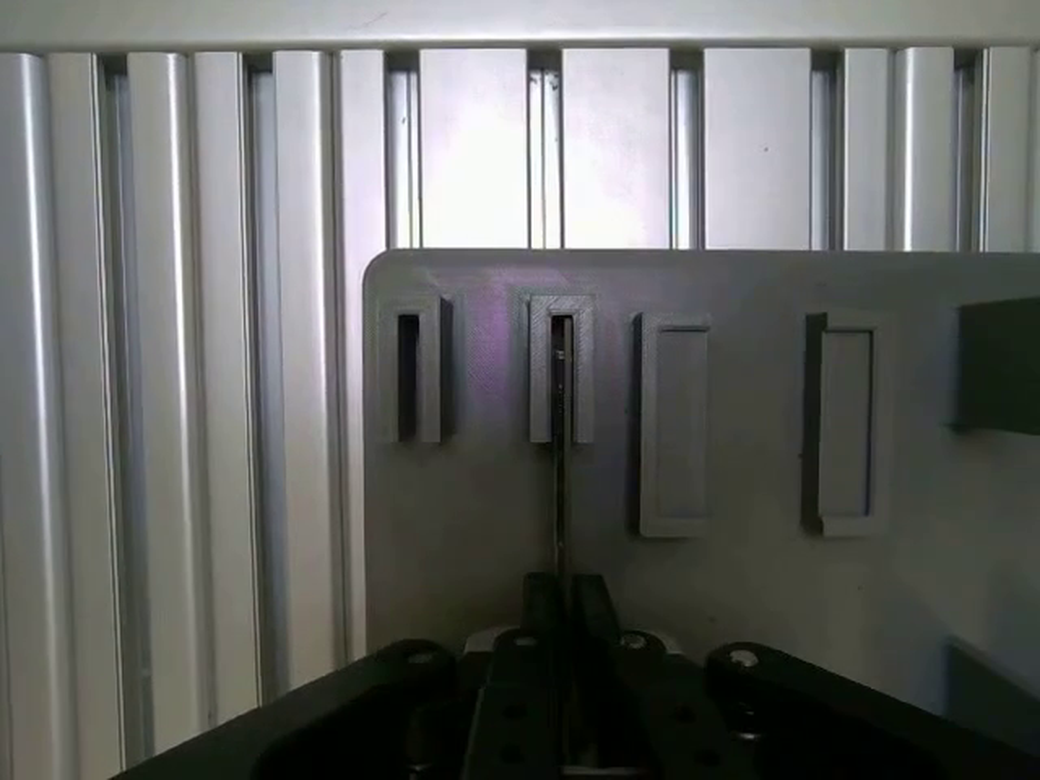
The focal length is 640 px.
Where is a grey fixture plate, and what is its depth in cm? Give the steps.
Pixel: (457, 507)
Edge pixels: (699, 652), (703, 252)
Apparent size = √((703 − 699)² + (652 − 252)²) = 400 px
Physical size ≈ 10.9 cm
Distance = focal length × physical size / apparent size = 640 × 10.9 / 400 = 17.4 cm
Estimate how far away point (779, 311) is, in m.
0.172
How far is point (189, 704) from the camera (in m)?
0.180
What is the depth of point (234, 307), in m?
0.178
